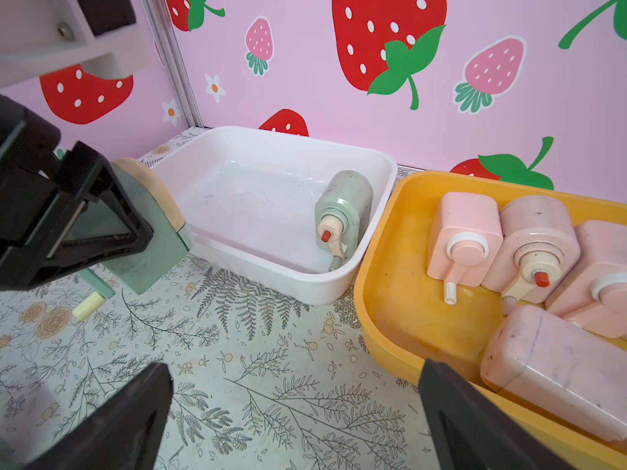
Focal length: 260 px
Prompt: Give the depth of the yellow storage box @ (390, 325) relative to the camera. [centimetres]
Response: 28.7 centimetres

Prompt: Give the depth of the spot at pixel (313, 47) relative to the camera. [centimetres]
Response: 47.7 centimetres

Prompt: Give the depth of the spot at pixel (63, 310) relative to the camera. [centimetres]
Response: 31.1 centimetres

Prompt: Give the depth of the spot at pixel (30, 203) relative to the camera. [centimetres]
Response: 10.2 centimetres

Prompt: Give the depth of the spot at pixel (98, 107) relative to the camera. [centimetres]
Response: 51.0 centimetres

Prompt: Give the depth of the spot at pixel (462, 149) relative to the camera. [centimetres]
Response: 47.2 centimetres

